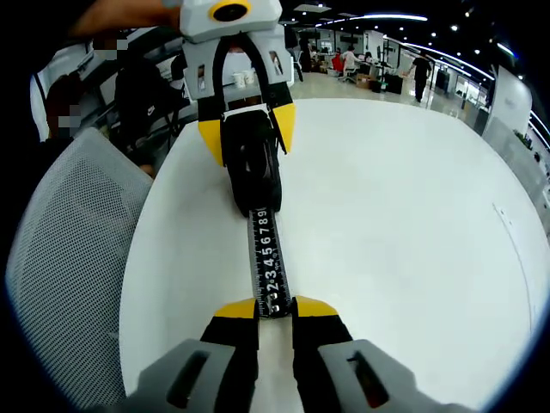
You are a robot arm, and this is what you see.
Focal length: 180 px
Q1. What's the distance to pixel column 307, row 61 from the camera position? (Unit: m) Digits only.
A1. 3.74

Q2. closer one? pixel column 394, row 323 / pixel column 129, row 251
A2. pixel column 394, row 323

Q3. Which sits closer to the camera, pixel column 248, row 70 or pixel column 314, row 179, in this frame?
A3. pixel column 314, row 179

